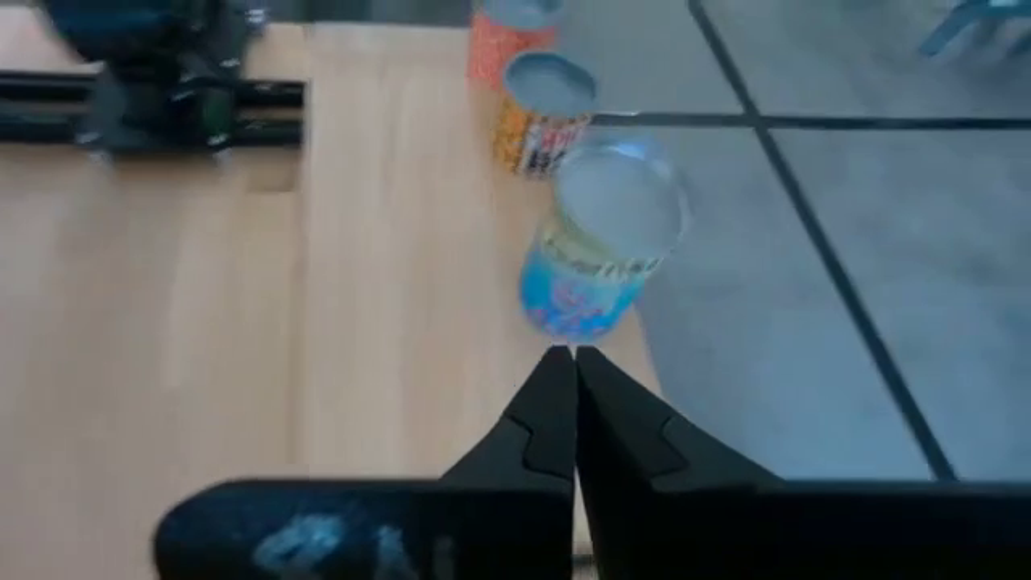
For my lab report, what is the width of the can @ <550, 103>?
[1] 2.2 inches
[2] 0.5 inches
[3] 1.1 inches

[1] 2.2 inches

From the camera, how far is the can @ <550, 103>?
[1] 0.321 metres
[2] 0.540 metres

[1] 0.321 metres

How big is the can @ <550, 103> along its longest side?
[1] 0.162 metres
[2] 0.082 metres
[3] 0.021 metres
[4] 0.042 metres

[2] 0.082 metres

